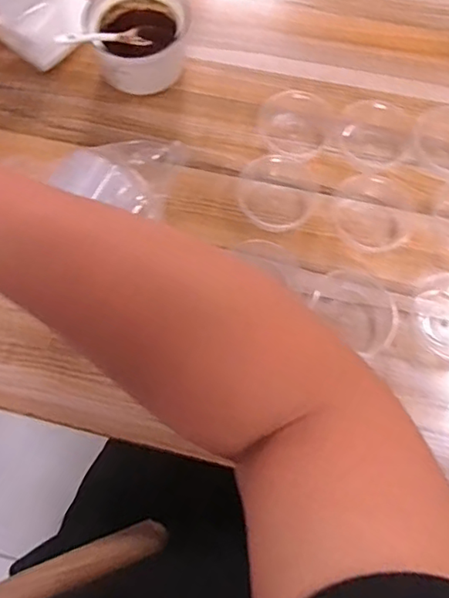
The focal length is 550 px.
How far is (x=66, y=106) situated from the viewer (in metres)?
0.52

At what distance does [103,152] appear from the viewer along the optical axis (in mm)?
446

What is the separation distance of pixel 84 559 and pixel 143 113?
0.39 m

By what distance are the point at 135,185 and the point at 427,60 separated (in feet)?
1.10

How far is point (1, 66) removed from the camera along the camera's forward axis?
1.722ft

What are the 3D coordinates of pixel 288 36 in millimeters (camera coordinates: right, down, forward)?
(69, -286, 560)

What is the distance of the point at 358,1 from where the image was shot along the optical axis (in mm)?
577

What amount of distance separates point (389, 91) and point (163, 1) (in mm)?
241

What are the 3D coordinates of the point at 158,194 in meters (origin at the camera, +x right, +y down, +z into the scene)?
(-0.057, -0.092, 0.458)

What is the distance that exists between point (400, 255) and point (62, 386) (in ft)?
1.01

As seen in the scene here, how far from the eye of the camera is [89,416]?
1.460 feet

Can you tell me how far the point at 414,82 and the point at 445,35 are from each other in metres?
0.08

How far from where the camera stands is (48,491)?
1067 millimetres

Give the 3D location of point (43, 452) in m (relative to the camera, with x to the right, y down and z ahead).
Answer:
(-0.344, 0.280, 1.088)

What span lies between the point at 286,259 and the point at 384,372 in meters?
0.12

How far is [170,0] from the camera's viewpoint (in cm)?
49.5

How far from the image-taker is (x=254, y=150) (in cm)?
51.1

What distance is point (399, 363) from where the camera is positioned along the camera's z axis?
45.6cm
